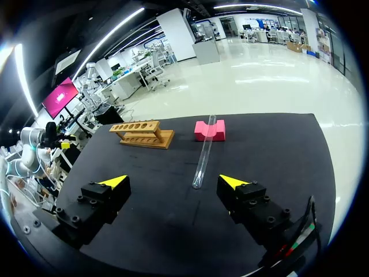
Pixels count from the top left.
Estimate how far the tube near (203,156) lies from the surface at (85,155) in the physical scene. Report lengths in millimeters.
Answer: 651 millimeters
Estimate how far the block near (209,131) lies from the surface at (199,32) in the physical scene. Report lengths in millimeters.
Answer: 5653 millimeters
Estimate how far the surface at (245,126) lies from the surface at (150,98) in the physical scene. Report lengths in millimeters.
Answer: 2761 millimeters
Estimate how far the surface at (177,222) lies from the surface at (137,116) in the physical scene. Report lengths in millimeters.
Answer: 2388 millimeters
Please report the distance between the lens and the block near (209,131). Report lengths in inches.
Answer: 12.5 inches
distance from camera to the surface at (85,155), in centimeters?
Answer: 55.7 centimeters
